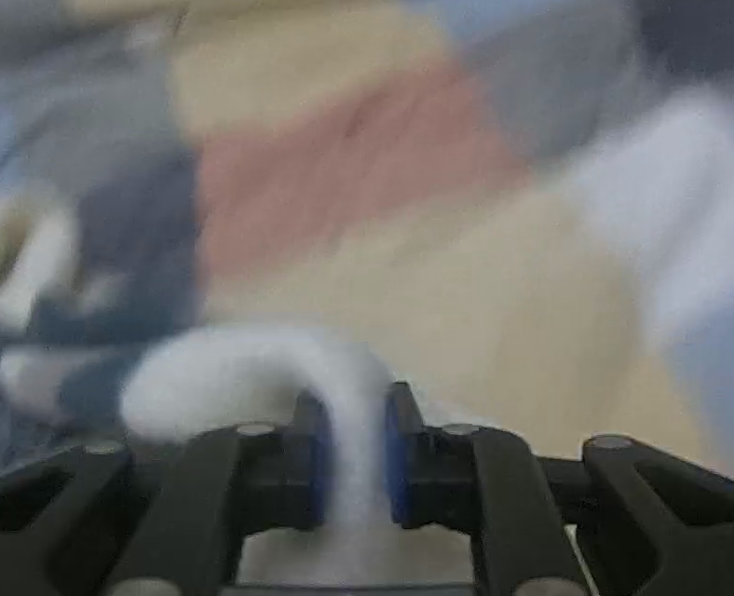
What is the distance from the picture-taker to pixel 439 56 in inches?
22.72

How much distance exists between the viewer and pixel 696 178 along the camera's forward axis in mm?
431

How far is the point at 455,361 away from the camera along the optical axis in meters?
0.331

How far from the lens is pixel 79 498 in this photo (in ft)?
0.241

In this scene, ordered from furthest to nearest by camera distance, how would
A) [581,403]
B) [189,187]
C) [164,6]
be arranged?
[164,6]
[189,187]
[581,403]

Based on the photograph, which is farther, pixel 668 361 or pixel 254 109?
pixel 254 109

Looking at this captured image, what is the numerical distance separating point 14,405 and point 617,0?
0.578 meters

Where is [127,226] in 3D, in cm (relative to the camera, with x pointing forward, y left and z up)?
(50.4, 18.3, 5.3)

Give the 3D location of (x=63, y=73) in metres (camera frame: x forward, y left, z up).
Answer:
(0.624, 0.308, 0.223)

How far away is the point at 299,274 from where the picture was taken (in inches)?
16.90

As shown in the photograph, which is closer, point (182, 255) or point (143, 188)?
point (182, 255)

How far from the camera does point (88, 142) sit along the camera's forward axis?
0.569m

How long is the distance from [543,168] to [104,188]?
1.156 feet

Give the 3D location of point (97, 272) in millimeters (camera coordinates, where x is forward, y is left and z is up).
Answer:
(472, 194, 16)

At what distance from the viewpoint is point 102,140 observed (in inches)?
22.30

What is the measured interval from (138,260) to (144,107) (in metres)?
0.180

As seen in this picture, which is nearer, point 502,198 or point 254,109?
point 502,198

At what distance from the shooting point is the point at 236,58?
1.997ft

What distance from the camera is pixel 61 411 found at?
319 millimetres

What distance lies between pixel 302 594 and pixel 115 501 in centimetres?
3.2

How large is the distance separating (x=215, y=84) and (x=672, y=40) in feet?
1.383

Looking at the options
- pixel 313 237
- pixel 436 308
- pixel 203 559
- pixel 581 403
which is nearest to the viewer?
pixel 203 559

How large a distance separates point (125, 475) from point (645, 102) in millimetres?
545
